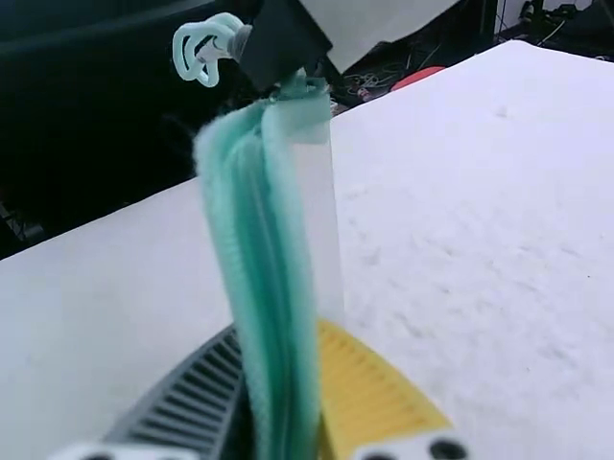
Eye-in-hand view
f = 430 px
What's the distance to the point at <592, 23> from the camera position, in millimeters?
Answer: About 2218 mm
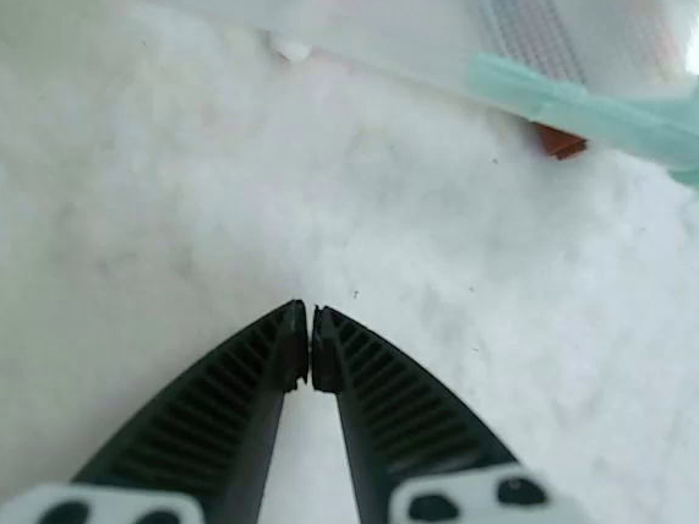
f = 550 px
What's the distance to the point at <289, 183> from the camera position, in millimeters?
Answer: About 173 mm
